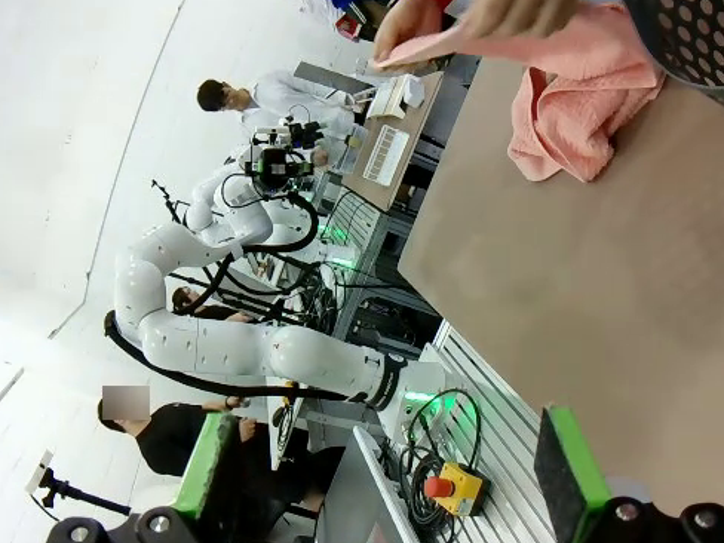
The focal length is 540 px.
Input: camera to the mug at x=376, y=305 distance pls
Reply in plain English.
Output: I can't see the mug here.
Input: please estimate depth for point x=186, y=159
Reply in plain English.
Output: Looks like 3.8 m.
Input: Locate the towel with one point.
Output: x=576, y=100
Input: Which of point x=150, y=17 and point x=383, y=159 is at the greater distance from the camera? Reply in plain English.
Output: That would be point x=150, y=17.
